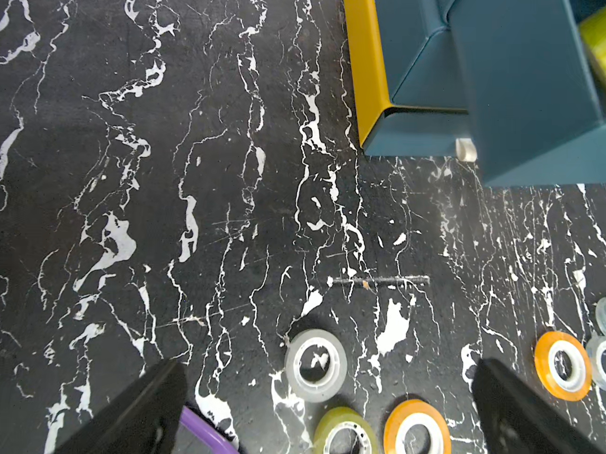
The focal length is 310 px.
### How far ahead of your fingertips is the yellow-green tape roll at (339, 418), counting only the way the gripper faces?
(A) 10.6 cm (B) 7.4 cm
(B)

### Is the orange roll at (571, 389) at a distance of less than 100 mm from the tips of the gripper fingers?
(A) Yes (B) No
(B)

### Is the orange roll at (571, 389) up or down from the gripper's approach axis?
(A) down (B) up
(A)

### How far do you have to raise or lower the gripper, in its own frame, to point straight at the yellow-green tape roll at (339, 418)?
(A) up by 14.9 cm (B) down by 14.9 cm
(B)

